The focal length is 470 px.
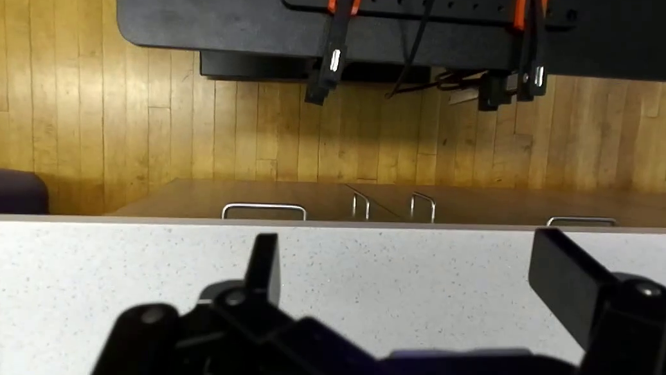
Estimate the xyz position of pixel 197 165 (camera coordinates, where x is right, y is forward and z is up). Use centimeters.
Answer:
(-38.1, 130.1, 6.1)

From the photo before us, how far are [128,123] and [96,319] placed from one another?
922 mm

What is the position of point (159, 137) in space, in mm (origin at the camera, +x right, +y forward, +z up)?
(-477, 1278, 138)

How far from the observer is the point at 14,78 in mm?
1203

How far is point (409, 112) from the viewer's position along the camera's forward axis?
4.516 ft

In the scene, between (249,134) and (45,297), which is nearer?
(45,297)

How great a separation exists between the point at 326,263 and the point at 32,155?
1109 mm

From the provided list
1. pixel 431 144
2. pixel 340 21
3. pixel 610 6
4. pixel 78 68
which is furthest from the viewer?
pixel 431 144

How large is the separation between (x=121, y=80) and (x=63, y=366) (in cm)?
96.7

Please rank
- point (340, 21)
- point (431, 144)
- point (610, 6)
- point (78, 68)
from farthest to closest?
point (431, 144) → point (78, 68) → point (610, 6) → point (340, 21)

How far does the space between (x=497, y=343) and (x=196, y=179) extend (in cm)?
97.4

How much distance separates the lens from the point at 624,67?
1.672ft

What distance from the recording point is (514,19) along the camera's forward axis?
47.3 cm

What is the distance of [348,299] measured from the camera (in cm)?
49.1

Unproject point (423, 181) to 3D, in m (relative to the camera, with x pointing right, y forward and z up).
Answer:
(0.268, 1.408, 0.019)

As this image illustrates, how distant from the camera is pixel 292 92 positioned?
1318 mm

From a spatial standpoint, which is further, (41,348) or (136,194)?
(136,194)

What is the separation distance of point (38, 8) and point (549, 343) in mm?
1356

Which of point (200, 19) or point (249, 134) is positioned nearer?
point (200, 19)

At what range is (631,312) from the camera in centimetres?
10.0

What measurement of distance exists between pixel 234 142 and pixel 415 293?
917mm

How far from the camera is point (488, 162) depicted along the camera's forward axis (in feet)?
4.712

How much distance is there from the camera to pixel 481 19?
472mm
